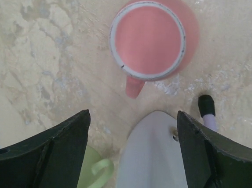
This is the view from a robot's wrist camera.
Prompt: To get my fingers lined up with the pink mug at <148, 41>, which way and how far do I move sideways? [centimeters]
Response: Right: 1.1cm.

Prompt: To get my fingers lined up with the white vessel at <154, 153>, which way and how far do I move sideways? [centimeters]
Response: Right: 1.9cm.

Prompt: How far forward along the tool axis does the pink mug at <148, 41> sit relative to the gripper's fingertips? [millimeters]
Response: ~29mm.

